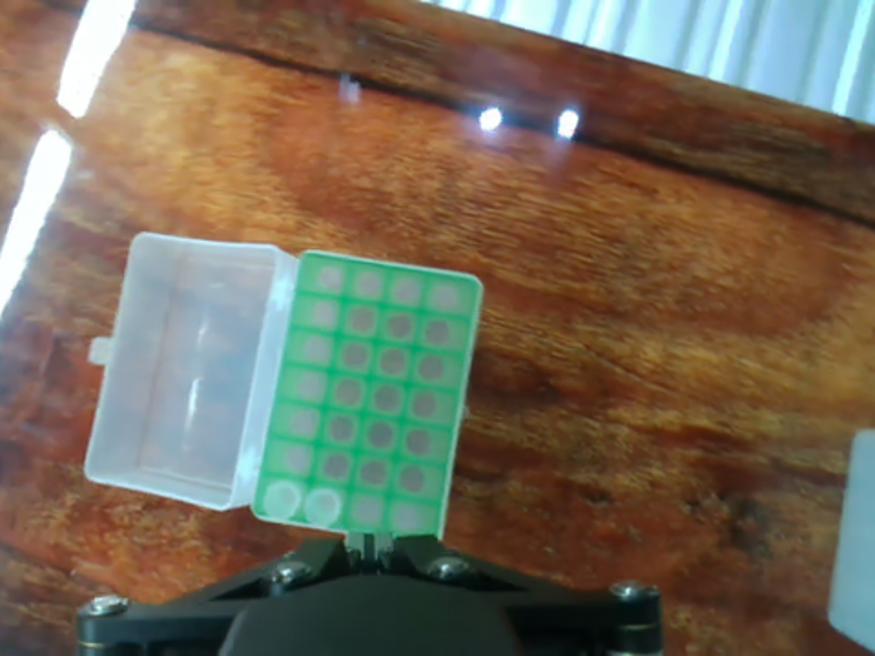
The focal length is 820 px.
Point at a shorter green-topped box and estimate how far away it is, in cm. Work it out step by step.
Pixel: (381, 328)
Endpoints: (277, 382), (462, 413)
Span in the image = sqrt((462 - 277)^2 + (413 - 382)^2) = 188 px
Real span: about 8.5 cm
Distance = focal length * real span / span in the image = 820 * 8.5 / 188 = 37.1 cm
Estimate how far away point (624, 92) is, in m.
0.520
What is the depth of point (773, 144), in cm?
51.6
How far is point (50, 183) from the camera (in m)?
0.519
